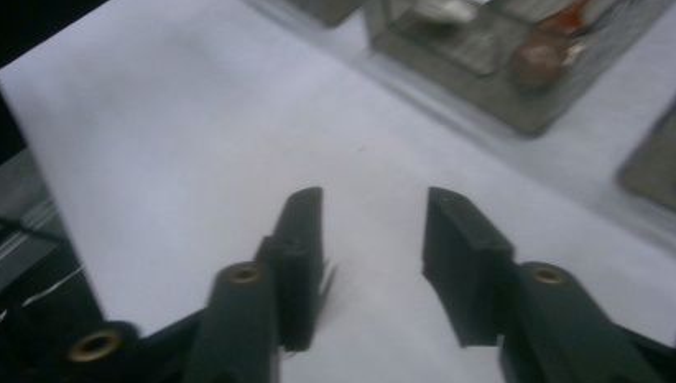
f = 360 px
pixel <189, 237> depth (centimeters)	24.0
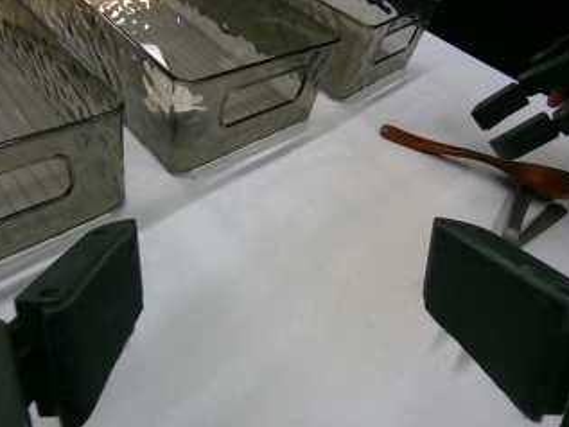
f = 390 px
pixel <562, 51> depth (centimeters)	33.2
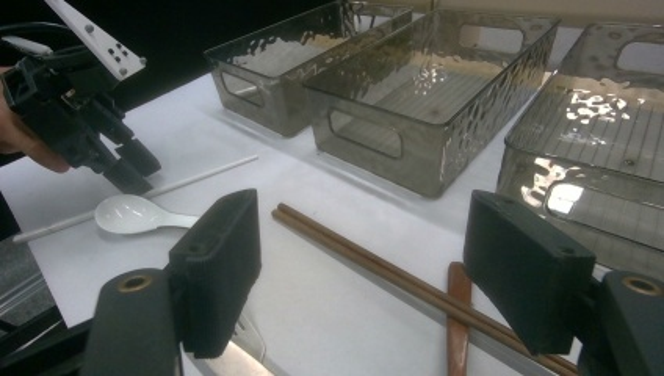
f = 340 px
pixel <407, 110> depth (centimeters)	41.2
